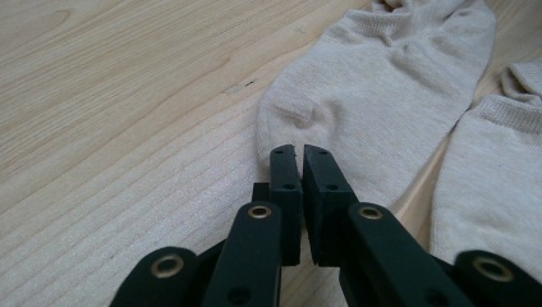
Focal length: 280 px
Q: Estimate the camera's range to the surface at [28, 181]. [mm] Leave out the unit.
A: 111
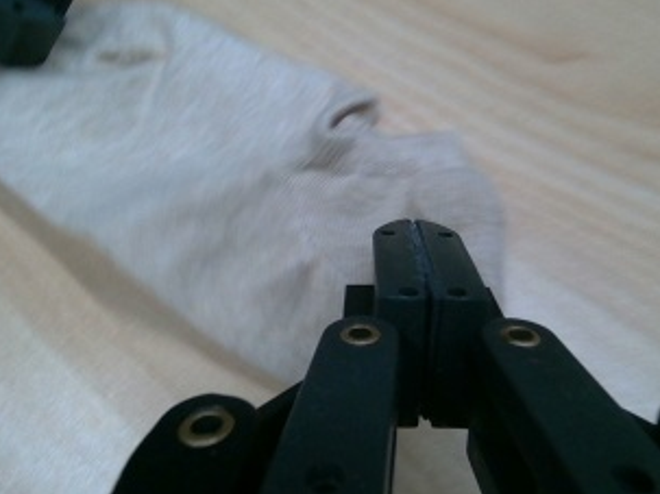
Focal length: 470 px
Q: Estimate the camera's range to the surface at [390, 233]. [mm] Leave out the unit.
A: 98
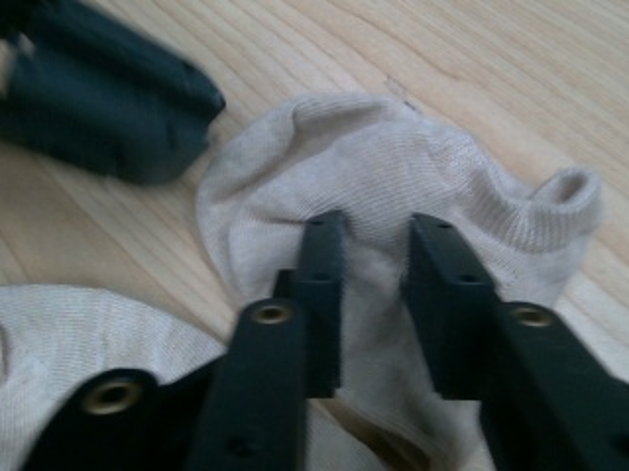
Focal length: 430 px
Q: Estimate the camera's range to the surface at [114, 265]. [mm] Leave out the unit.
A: 117
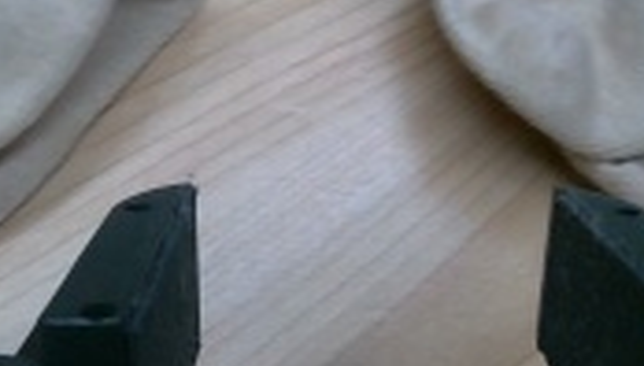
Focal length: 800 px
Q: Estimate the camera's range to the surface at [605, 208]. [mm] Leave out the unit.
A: 93
